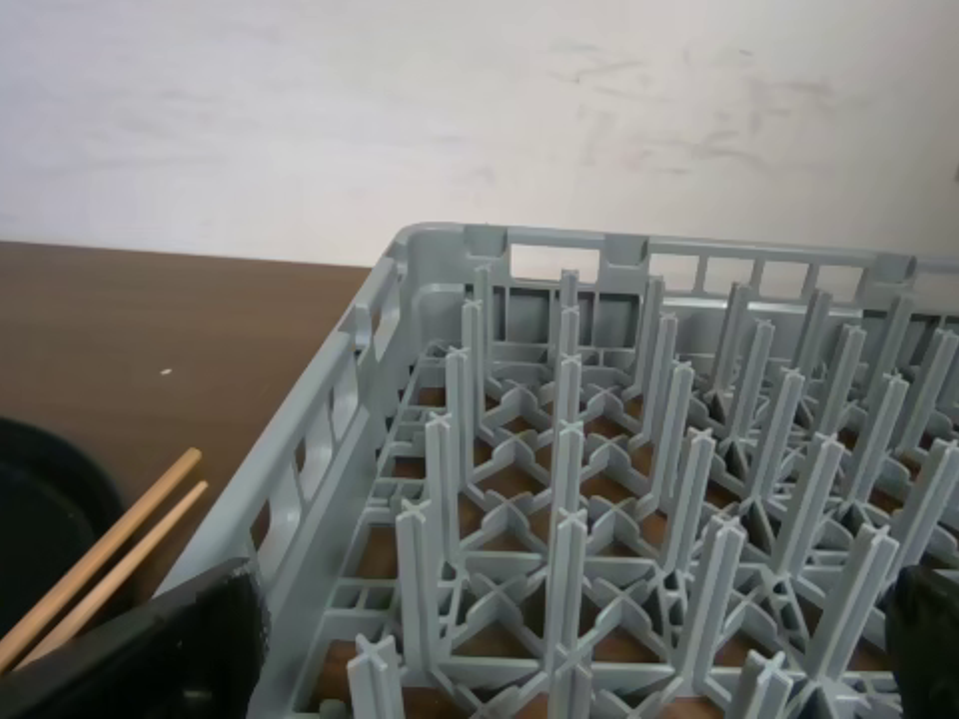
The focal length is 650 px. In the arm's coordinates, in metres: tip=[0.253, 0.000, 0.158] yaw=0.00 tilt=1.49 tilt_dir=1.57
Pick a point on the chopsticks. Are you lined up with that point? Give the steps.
Chopsticks: at (88, 570)
Going straight down, the gripper lands: below the picture
Error right in the picture: about -0.193 m
Error up in the picture: about 0.121 m
Picture right, in the arm's axes = (cos(yaw), sin(yaw)) = (cos(0.00), sin(0.00)) = (1.000, 0.000)
Picture up, in the arm's axes = (-sin(yaw), cos(yaw)) = (0.000, 1.000)
Move = error right * picture right + error up * picture up = -0.193 * (1.000, 0.000) + 0.121 * (0.000, 1.000) = (-0.193, 0.121) m
New position = tip + move = (0.253, 0.000) + (-0.193, 0.121) = (0.060, 0.121) m
Distance to move = sqrt((-0.193)^2 + 0.121^2) = 0.228 m
Lined up (within 0.02 m)? 0.228 >= 0.02, so no
